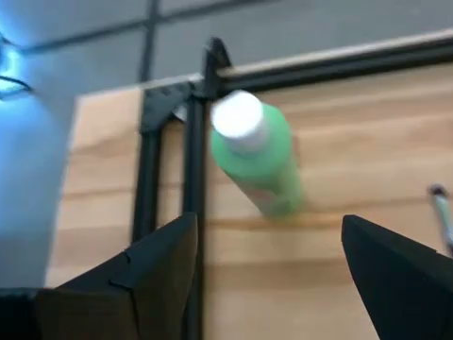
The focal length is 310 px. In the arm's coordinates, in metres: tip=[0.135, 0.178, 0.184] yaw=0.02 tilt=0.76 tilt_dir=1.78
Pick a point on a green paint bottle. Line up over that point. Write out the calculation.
Green paint bottle: at (259, 156)
Where the gripper would land: (289, 270)
Offset right in the image ~ -0.009 m
Offset up in the image ~ 0.050 m
Image right, in the arm's axes = (cos(yaw), sin(yaw)) = (cos(0.02), sin(0.02)) = (1.000, 0.020)
Image up, in the arm's axes = (-sin(yaw), cos(yaw)) = (-0.020, 1.000)
Move = offset right * image right + offset up * image up = -0.009 * (1.000, 0.020) + 0.050 * (-0.020, 1.000) = (-0.010, 0.050) m
New position = tip + move = (0.135, 0.178) + (-0.010, 0.050) = (0.125, 0.228) m
Distance to move = sqrt((-0.010)**2 + 0.050**2) = 0.051 m
Lined up already (within 0.02 m)? 0.051 >= 0.02, so no
